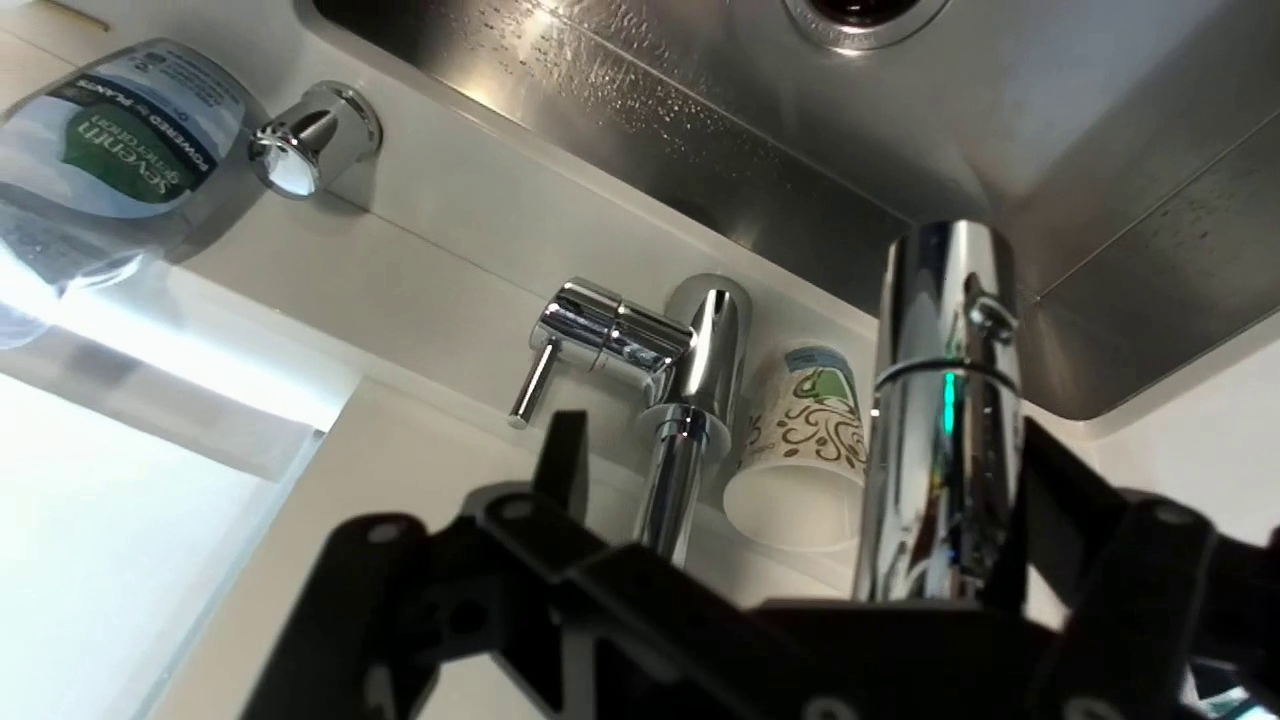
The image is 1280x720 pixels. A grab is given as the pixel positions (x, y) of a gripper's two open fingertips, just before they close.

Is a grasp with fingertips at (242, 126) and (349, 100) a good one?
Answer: No

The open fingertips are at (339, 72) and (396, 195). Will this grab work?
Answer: No

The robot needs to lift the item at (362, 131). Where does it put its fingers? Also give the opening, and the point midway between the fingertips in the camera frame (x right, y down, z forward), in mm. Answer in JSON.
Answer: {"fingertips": [[285, 72], [332, 198]], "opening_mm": 74, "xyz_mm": [-184, -122, 403]}

